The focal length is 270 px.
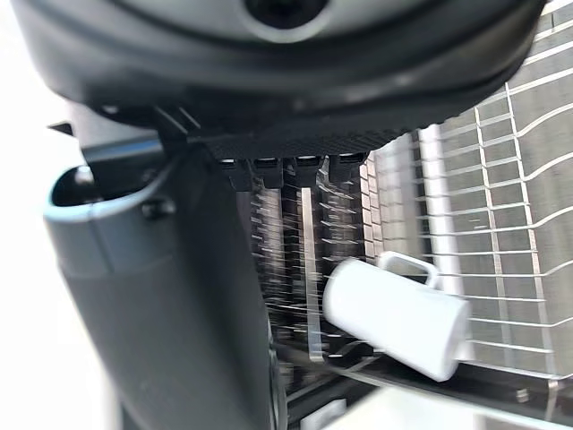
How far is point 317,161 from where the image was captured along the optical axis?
0.110m

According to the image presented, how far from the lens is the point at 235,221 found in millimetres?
65

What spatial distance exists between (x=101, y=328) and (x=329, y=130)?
61 millimetres

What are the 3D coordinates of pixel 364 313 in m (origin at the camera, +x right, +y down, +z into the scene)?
(0.068, 0.088, 0.255)

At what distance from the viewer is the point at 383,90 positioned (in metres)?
0.047

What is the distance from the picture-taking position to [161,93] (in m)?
0.046

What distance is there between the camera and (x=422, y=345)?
219 mm

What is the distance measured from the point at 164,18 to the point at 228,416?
8.0cm

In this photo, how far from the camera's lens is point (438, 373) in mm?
220

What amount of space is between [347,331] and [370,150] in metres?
0.238

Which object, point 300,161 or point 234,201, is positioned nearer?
point 234,201

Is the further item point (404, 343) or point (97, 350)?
point (404, 343)

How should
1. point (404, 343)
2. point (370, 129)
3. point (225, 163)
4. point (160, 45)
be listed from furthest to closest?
point (404, 343)
point (225, 163)
point (370, 129)
point (160, 45)

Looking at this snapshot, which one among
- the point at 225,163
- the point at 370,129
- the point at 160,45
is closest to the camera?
the point at 160,45

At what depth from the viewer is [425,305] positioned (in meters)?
0.224

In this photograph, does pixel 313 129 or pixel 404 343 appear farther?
pixel 404 343

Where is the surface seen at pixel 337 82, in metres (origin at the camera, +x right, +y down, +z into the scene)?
(0.008, -0.023, 0.046)

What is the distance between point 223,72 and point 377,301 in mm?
245

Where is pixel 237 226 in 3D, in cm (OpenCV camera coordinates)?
(-1.3, 0.1, 6.6)

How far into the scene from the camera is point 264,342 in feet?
0.239

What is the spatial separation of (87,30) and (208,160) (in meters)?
0.028

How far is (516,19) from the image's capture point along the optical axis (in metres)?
0.042
